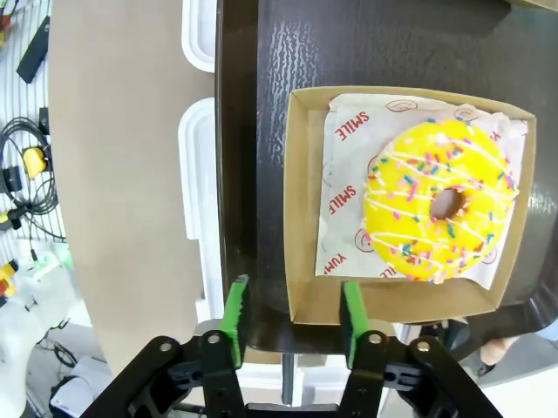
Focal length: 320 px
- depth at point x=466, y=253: 16cm
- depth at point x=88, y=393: 145cm
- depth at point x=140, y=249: 45cm
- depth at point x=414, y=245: 16cm
